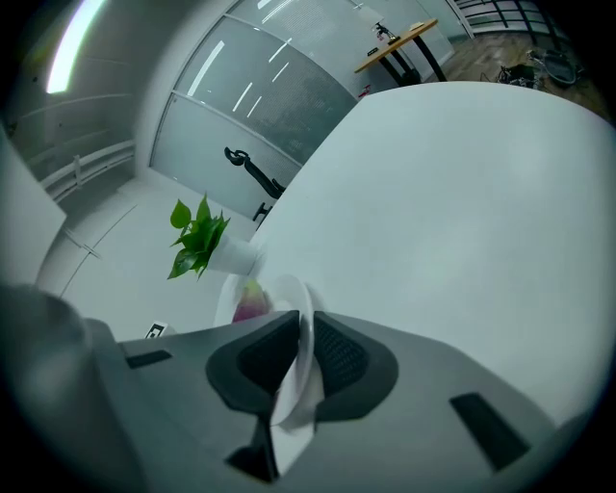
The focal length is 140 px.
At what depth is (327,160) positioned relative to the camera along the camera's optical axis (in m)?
0.242

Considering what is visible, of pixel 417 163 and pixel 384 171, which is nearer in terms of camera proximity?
pixel 417 163

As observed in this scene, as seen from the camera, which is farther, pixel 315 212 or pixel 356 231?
pixel 315 212

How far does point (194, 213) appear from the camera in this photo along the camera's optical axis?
1.734 meters

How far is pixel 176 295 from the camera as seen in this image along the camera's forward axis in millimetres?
1110

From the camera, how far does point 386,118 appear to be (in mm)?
148

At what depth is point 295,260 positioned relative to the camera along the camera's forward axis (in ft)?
0.606

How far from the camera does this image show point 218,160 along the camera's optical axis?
5.211 feet

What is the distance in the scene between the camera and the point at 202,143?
1400 mm

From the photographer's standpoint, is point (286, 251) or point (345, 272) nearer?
point (345, 272)

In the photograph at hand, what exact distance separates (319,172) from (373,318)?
0.799 ft

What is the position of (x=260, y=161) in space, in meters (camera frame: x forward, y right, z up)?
(1.693, -0.605, 1.064)

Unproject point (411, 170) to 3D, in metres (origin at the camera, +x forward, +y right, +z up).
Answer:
(0.096, 0.084, 0.059)

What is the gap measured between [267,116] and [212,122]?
0.678m

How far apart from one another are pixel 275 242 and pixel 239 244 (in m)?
0.108

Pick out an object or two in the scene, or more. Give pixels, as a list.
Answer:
- eggplant (251, 307)

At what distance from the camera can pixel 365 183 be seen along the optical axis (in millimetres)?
137

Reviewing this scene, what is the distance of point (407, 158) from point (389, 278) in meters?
0.106
